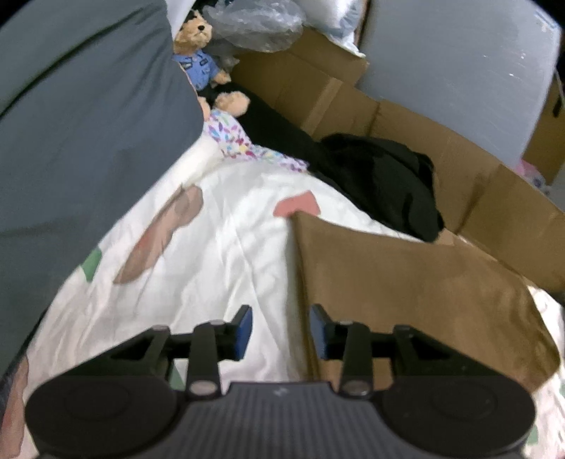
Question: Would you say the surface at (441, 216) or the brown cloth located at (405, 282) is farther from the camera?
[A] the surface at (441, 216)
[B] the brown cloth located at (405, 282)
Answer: [A] the surface at (441, 216)

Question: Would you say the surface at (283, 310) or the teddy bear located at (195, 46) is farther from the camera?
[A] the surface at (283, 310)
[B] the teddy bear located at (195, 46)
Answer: [B] the teddy bear located at (195, 46)

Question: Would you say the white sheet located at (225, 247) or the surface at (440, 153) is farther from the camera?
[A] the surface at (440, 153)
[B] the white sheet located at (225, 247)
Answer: [A] the surface at (440, 153)

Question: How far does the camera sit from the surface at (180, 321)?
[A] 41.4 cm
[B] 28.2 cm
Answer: [B] 28.2 cm

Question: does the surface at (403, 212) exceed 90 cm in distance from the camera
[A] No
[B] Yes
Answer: [A] No

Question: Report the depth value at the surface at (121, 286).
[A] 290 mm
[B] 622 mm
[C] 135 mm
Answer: [A] 290 mm

